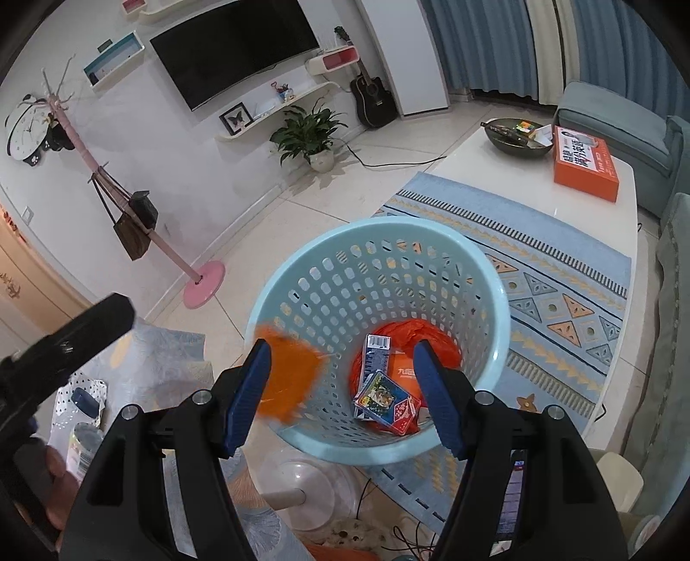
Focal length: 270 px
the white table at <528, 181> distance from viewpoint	592 mm
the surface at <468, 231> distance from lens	568 mm
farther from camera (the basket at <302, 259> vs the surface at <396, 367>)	the surface at <396, 367>
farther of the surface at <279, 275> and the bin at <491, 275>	the surface at <279, 275>
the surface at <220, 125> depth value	1347 mm
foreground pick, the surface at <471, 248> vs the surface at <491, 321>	the surface at <491, 321>
